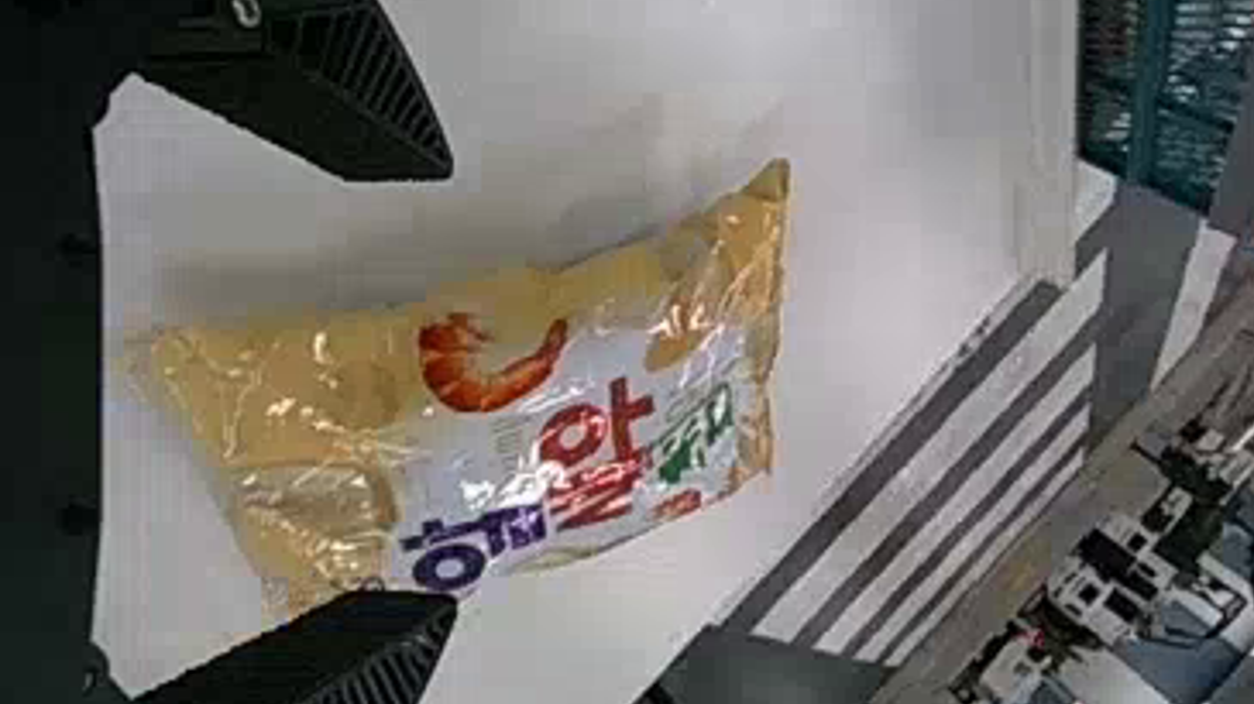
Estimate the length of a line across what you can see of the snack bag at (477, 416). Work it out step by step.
Physical span ≈ 22.7 cm
Opposite edges: (220, 487), (776, 335)
Span in pixels = sqrt((776 - 220)^2 + (487 - 335)^2) = 576 px
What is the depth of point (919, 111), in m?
0.423
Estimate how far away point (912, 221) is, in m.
0.493
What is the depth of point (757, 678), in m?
3.634
